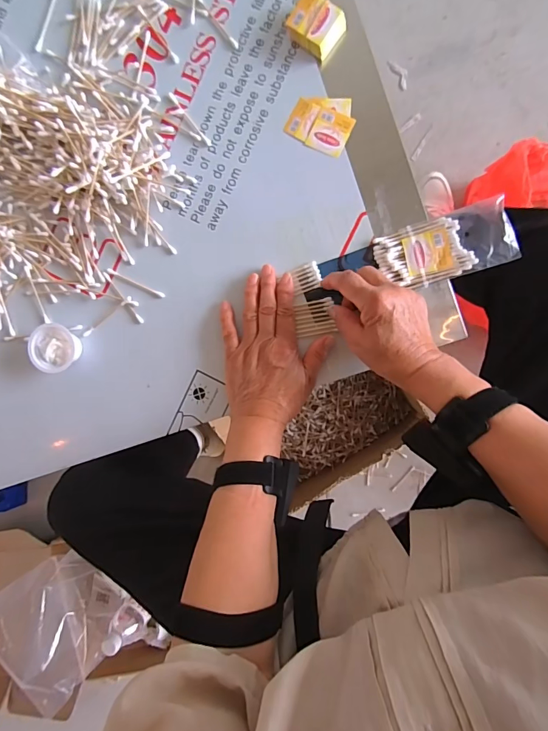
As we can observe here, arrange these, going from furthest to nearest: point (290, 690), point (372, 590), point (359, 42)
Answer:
point (359, 42) → point (372, 590) → point (290, 690)

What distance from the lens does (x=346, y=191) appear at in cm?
41.8

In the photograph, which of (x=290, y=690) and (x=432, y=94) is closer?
(x=290, y=690)

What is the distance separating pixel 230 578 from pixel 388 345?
0.231 m

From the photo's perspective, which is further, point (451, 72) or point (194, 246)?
point (451, 72)

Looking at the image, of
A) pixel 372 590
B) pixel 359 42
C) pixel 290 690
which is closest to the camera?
pixel 290 690

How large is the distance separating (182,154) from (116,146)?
0.070 meters

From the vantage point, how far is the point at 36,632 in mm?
836

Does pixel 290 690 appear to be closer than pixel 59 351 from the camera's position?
Yes

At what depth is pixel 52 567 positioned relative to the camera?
0.867 m

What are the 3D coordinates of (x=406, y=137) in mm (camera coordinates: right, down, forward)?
(281, -486, 836)

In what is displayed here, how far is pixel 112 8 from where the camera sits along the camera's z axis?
0.434 m

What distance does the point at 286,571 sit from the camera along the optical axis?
1.213 feet

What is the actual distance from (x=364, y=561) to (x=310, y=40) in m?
0.498

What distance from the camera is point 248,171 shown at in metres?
0.431

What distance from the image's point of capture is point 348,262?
0.422 metres

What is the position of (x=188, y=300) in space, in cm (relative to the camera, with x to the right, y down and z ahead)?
(-9.7, -7.3, 44.4)

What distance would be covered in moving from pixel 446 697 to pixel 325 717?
6.1 centimetres

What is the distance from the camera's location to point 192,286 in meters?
0.443

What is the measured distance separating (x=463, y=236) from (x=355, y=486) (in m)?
0.620

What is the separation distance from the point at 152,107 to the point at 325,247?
247 millimetres

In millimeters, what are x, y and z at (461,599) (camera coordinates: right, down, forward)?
(110, 137, 230)

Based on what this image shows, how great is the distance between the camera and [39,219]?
447mm
